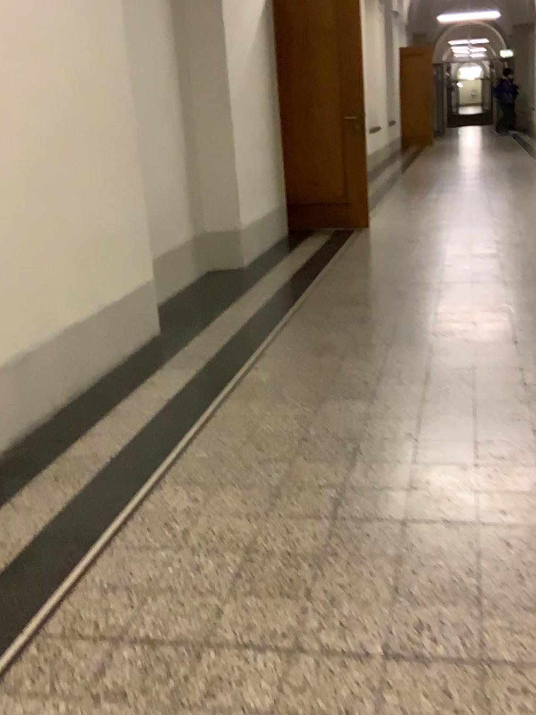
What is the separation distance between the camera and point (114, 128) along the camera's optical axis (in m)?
4.05

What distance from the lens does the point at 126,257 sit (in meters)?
4.22

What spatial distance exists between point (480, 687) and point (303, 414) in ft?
5.56

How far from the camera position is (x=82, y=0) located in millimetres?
3689

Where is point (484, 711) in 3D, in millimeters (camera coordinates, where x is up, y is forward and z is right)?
(-680, 1645, 416)

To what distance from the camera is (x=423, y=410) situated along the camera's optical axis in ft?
10.7

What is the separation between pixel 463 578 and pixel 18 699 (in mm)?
1053

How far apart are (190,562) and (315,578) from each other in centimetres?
35

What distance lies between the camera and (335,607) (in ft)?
6.65

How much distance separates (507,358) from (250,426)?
1269 millimetres

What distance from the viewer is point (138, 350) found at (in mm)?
4335

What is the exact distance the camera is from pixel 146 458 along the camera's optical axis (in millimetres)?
3018

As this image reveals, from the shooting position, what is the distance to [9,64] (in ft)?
10.1

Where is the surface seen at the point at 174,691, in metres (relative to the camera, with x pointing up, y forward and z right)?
(-0.68, 1.78, -0.19)

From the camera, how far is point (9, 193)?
10.2 ft

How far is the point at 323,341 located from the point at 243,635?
239cm

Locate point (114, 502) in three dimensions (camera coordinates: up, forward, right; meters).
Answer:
(-0.45, 2.67, -0.47)
